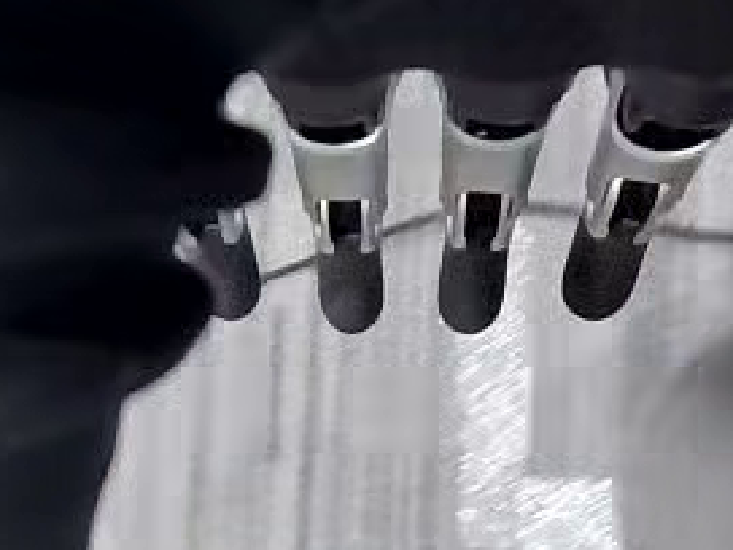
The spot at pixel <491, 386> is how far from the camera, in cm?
Looks like 54.9 cm.
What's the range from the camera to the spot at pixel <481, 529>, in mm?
Looks like 526 mm.
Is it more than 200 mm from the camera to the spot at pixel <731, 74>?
No
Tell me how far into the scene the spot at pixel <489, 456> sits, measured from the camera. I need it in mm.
I'd say 538 mm.
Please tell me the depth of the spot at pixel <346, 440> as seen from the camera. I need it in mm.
I'd say 573 mm.
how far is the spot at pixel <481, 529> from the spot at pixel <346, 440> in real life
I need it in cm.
Looks like 11.5 cm.
